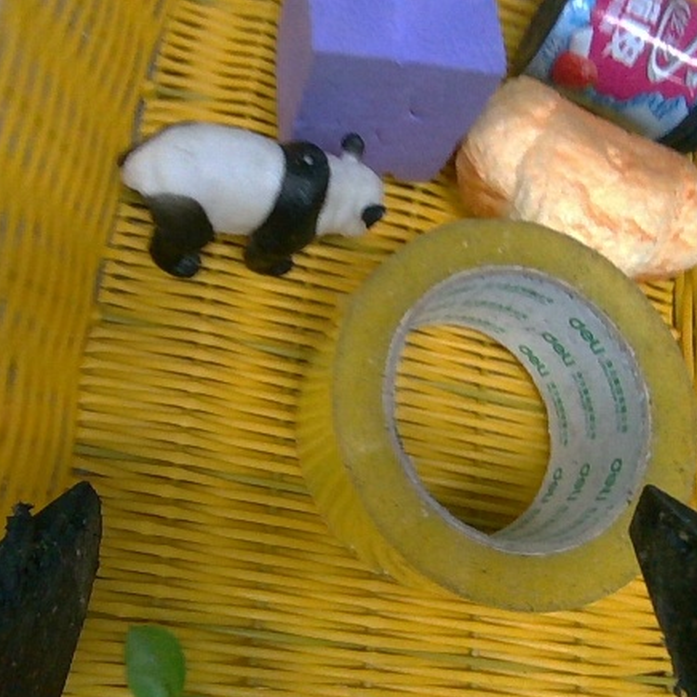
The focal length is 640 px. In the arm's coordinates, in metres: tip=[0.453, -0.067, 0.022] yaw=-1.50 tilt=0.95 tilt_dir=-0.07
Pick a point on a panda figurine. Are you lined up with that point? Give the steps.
Panda figurine: pixel (253, 191)
Going straight down, the gripper lands at: (262, 584)
Error right in the image ≈ -0.015 m
Error up in the image ≈ 0.101 m
Image right, in the arm's axes = (cos(yaw), sin(yaw)) = (cos(-1.50), sin(-1.50)) = (0.071, -0.997)
Image up, in the arm's axes = (-sin(yaw), cos(yaw)) = (0.997, 0.071)
Move = error right · image right + error up · image up = -0.015 · (0.071, -0.997) + 0.101 · (0.997, 0.071) = (0.100, 0.022) m
Target = tip + move = (0.453, -0.067) + (0.100, 0.022) = (0.553, -0.045) m
Distance to move = √(0.100² + 0.022²) = 0.102 m
Lined up (within 0.02 m)? 0.102 ≥ 0.02, so no
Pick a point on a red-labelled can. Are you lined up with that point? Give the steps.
Red-labelled can: pixel (654, 53)
Going straight down, the gripper lands at: (262, 584)
Error right in the image ≈ 0.122 m
Error up in the image ≈ 0.177 m
Image right, in the arm's axes = (cos(yaw), sin(yaw)) = (cos(-1.50), sin(-1.50)) = (0.071, -0.997)
Image up, in the arm's axes = (-sin(yaw), cos(yaw)) = (0.997, 0.071)
Move = error right · image right + error up · image up = 0.122 · (0.071, -0.997) + 0.177 · (0.997, 0.071) = (0.185, -0.109) m
Target = tip + move = (0.453, -0.067) + (0.185, -0.109) = (0.638, -0.176) m
Distance to move = √(0.185² + (-0.109)²) = 0.215 m
Lined up (within 0.02 m)? 0.215 ≥ 0.02, so no
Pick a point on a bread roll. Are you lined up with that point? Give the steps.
Bread roll: pixel (592, 184)
Going straight down, the gripper lands at: (262, 584)
Error right in the image ≈ 0.088 m
Error up in the image ≈ 0.115 m
Image right, in the arm's axes = (cos(yaw), sin(yaw)) = (cos(-1.50), sin(-1.50)) = (0.071, -0.997)
Image up, in the arm's axes = (-sin(yaw), cos(yaw)) = (0.997, 0.071)
Move = error right · image right + error up · image up = 0.088 · (0.071, -0.997) + 0.115 · (0.997, 0.071) = (0.121, -0.080) m
Target = tip + move = (0.453, -0.067) + (0.121, -0.080) = (0.574, -0.147) m
Distance to move = √(0.121² + (-0.080)²) = 0.145 m
Lined up (within 0.02 m)? 0.145 ≥ 0.02, so no
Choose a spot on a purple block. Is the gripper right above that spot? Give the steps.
Purple block: pixel (389, 72)
Going straight down, the gripper lands at: (262, 584)
Error right in the image ≈ 0.019 m
Error up in the image ≈ 0.130 m
Image right, in the arm's axes = (cos(yaw), sin(yaw)) = (cos(-1.50), sin(-1.50)) = (0.071, -0.997)
Image up, in the arm's axes = (-sin(yaw), cos(yaw)) = (0.997, 0.071)
Move = error right · image right + error up · image up = 0.019 · (0.071, -0.997) + 0.130 · (0.997, 0.071) = (0.131, -0.010) m
Target = tip + move = (0.453, -0.067) + (0.131, -0.010) = (0.584, -0.077) m
Distance to move = √(0.131² + (-0.010)²) = 0.131 m
Lined up (within 0.02 m)? 0.131 ≥ 0.02, so no
